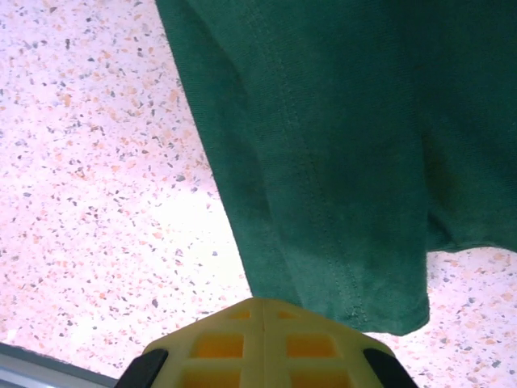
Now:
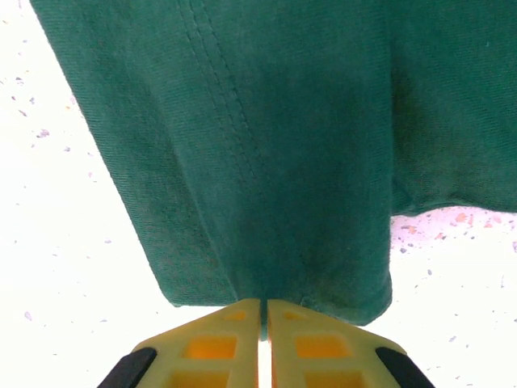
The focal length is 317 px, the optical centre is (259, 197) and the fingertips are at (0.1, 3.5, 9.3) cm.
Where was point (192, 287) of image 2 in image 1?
[275, 293]
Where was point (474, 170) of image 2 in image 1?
[500, 221]
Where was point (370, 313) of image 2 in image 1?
[406, 326]
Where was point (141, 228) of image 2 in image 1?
[241, 247]
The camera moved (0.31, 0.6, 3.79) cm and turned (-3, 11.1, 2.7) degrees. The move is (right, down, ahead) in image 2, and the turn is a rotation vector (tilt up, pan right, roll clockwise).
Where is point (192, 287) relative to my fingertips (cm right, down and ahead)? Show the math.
Same point in image 1: (275, 293)
Lens distortion: small
With the camera's turn undone = (275, 293) rotated by (3, -11.1, -2.7) degrees = (218, 276)
Shift in x = 218 − 192 = 26 px
Pixels from centre = 218 − 259 = -41 px
Depth = (focal length × move right − pixels from centre × move ahead) / shift = (317 × 0.31 − (-41) × 3.79) / 26 = (98.27 − (-155.39)) / 26 = 253.66 / 26 = 9.8 cm
Right of the camera = (x − centre x) × depth / focal length = (192 − 259) × 9.8 / 317 = -2.1 cm
Down from the camera = (y − centre y) × depth / focal length = (287 − 197) × 9.8 / 317 = 2.8 cm
From the fingertips = (right, down, depth) − fingertips = (-2.1, 2.8, 9.8) − (0.1, 3.5, 9.3) = (-2.2, -0.7, 0.5) cm
Would the fingertips close on that exact spot? maybe
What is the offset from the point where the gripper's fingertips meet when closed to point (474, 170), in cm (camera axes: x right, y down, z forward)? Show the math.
Same point in image 1: (500, 221)
Lens distortion: small
With the camera's turn undone = (500, 221) rotated by (3, -11.1, -2.7) degrees = (415, 194)
Shift in x = 415 − 474 = -59 px
Pixels from centre = 415 − 259 = 156 px
Depth = (focal length × move right − pixels from centre × move ahead) / shift = (317 × 0.31 − 156 × 3.79) / (-59) = (98.27 − 591.24) / (-59) = -492.97 / (-59) = 8.4 cm
Right of the camera = (x − centre x) × depth / focal length = (474 − 259) × 8.4 / 317 = 5.7 cm
Down from the camera = (y − centre y) × depth / focal length = (170 − 197) × 8.4 / 317 = -0.7 cm
From the fingertips = (right, down, depth) − fingertips = (5.7, -0.7, 8.4) − (0.1, 3.5, 9.3) = (5.6, -4.2, -0.9) cm
Would the fingertips close on that exact spot? no
